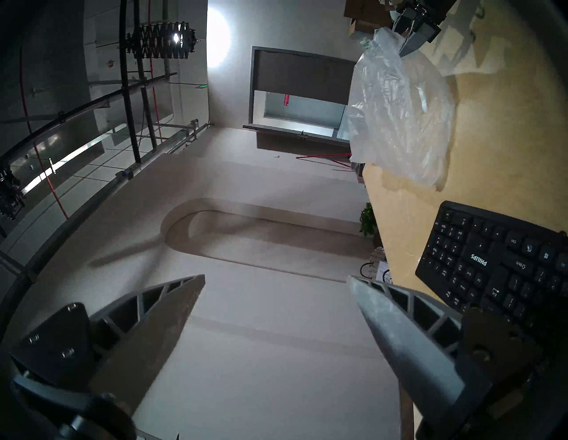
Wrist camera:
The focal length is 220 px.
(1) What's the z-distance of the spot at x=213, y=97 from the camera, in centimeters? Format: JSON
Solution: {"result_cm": 409.9}
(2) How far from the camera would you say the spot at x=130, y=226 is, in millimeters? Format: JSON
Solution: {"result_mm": 1927}
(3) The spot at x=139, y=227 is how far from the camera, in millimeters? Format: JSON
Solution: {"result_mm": 1934}
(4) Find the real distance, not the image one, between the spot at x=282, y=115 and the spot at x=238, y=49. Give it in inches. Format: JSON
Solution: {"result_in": 97.8}
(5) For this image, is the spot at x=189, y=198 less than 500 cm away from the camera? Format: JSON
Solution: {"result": true}
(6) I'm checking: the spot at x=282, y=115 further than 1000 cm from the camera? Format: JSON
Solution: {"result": false}
